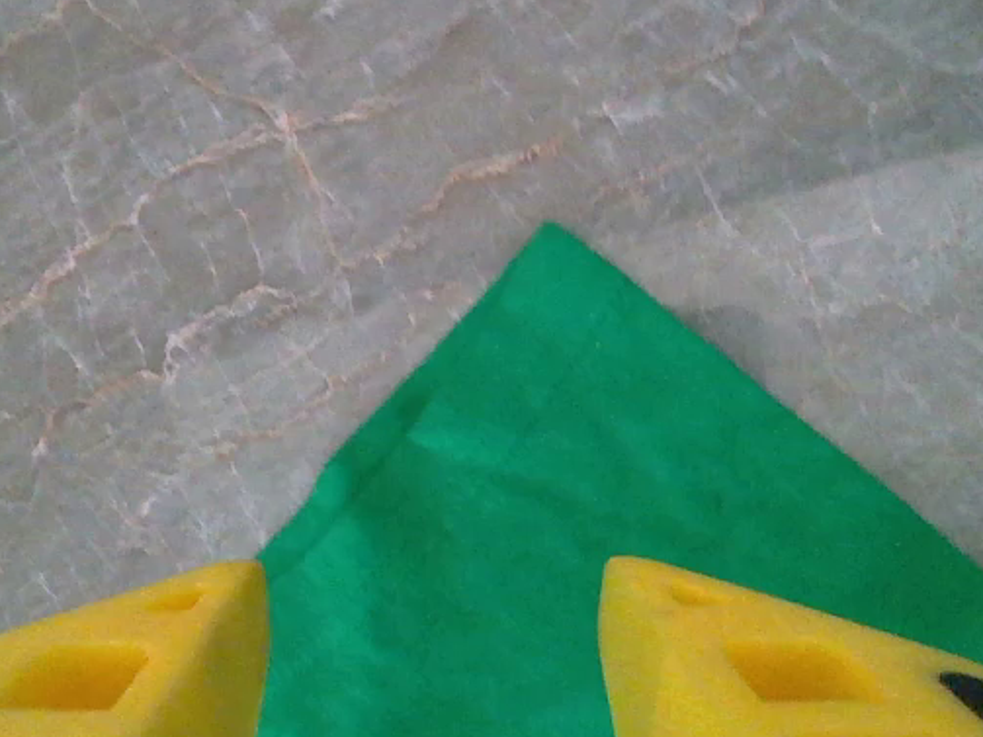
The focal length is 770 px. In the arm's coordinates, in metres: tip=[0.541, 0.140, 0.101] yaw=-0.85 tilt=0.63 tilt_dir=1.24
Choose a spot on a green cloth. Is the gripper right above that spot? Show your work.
Green cloth: pixel (571, 431)
Going straight down, the gripper lands at: (552, 499)
Offset right in the image: about 0.005 m
Offset up in the image: about 0.014 m
Image right, in the arm's axes = (cos(yaw), sin(yaw)) = (cos(-0.85), sin(-0.85)) = (0.660, -0.751)
Image up, in the arm's axes = (-sin(yaw), cos(yaw)) = (0.751, 0.660)
Move = offset right * image right + offset up * image up = 0.005 * (0.660, -0.751) + 0.014 * (0.751, 0.660) = (0.014, 0.005) m
New position = tip + move = (0.541, 0.140) + (0.014, 0.005) = (0.555, 0.145) m
Distance to move = sqrt(0.014^2 + 0.005^2) = 0.015 m
Lined up (within 0.02 m)? 0.015 < 0.02, so yes
